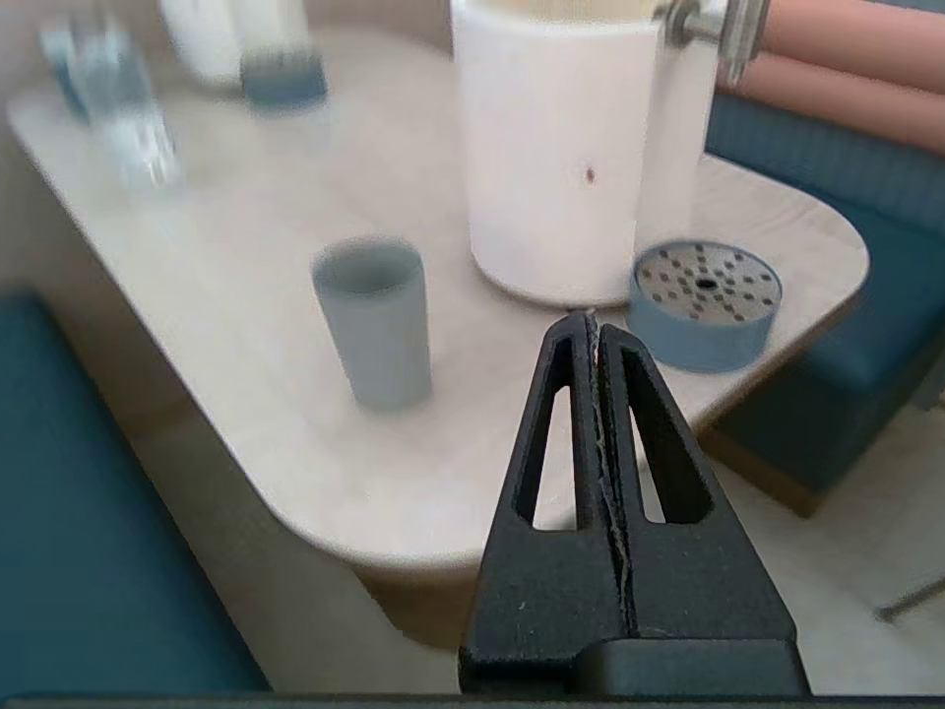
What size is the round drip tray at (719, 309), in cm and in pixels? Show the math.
Real size ≈ 11.6 cm
Edge pixels: (629, 294), (775, 319)
Size in pixels = √((775 − 629)² + (319 − 294)²) = 148 px
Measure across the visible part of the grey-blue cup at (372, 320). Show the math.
Real size ≈ 13.4 cm
Edge pixels: (363, 236), (383, 411)
Size in pixels = √((383 − 363)² + (411 − 236)²) = 176 px
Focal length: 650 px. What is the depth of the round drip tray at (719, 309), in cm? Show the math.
Depth = focal length × real size ÷ size in pixels = 650 × 11.6 ÷ 148 = 50.9 cm
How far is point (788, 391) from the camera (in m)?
1.110
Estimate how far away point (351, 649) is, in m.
1.098
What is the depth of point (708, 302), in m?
0.529
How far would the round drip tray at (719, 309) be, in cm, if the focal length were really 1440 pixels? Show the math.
Depth = focal length × real size ÷ size in pixels = 1440 × 11.6 ÷ 148 = 112.9 cm
